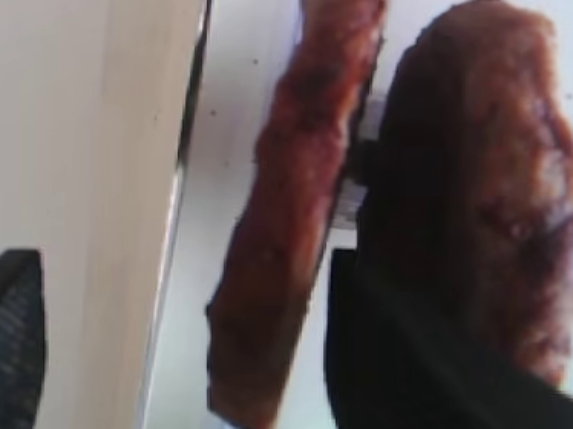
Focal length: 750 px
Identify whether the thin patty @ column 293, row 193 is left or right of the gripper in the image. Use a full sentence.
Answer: Horizontally, the thin patty @ column 293, row 193 is offset from the gripper to the right.
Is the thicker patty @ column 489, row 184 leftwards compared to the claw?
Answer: no
